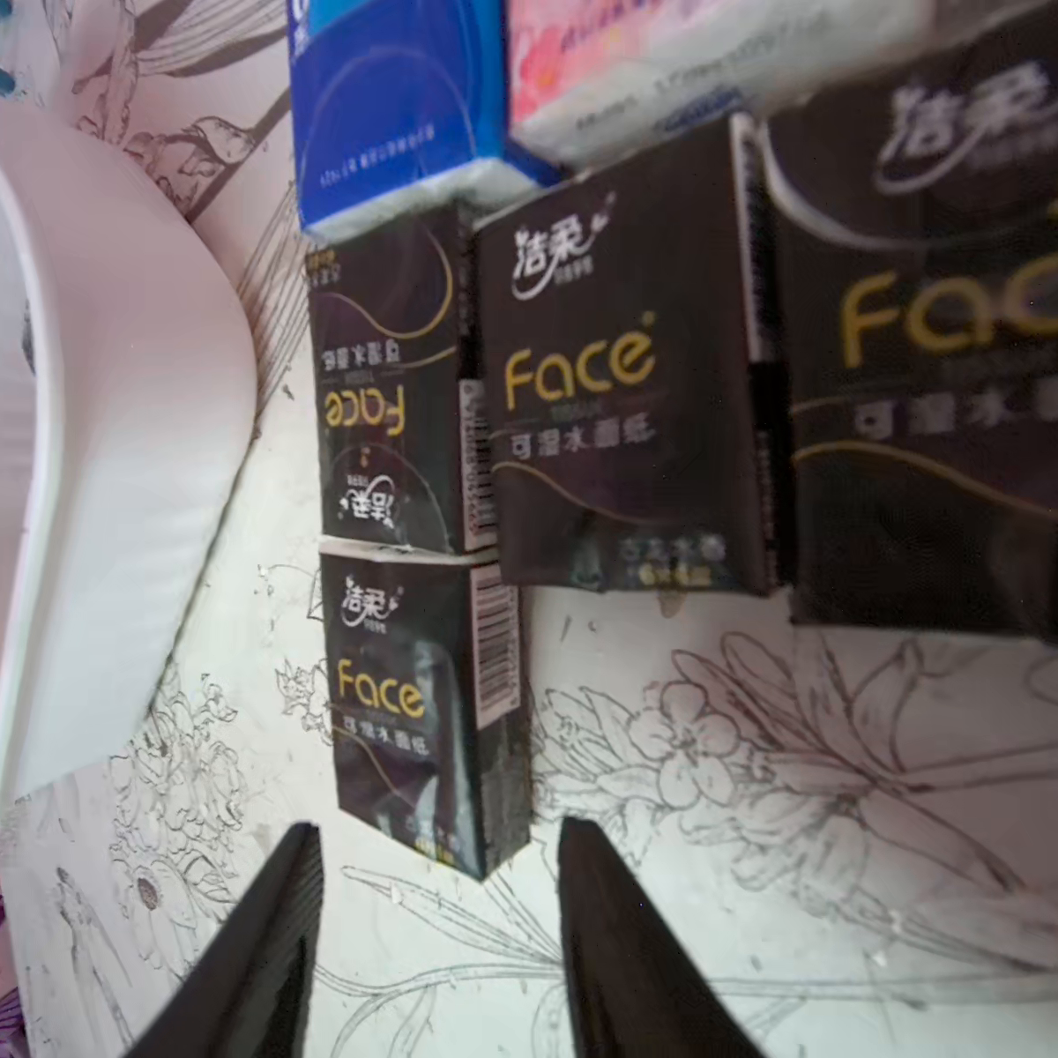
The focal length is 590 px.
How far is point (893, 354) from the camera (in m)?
0.069
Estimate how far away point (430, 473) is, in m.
0.117
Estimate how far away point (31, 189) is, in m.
0.138
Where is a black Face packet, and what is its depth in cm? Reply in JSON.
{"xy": [422, 614], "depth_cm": 12.3}
